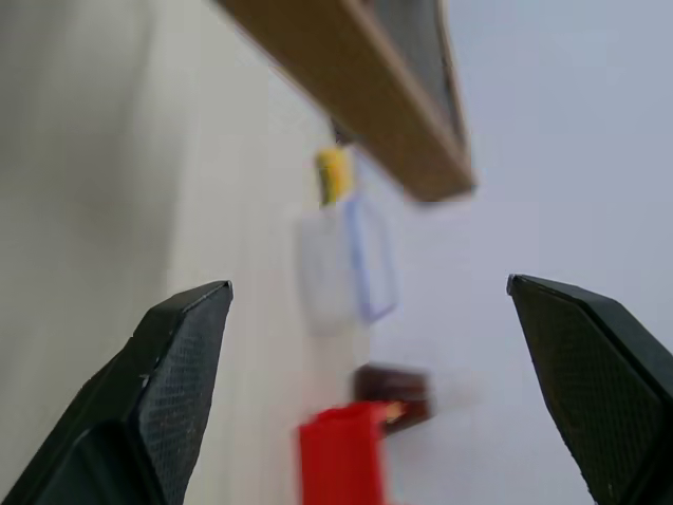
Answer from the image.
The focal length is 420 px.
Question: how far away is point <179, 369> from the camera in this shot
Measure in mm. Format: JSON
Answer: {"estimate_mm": 69}

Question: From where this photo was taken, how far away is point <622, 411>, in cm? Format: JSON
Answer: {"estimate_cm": 6.4}

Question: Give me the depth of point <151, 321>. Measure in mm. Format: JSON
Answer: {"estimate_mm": 72}

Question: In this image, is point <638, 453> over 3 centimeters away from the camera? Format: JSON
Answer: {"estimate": true}

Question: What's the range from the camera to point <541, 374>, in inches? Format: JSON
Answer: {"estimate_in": 3.6}

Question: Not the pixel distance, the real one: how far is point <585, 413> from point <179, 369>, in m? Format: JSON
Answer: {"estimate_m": 0.071}

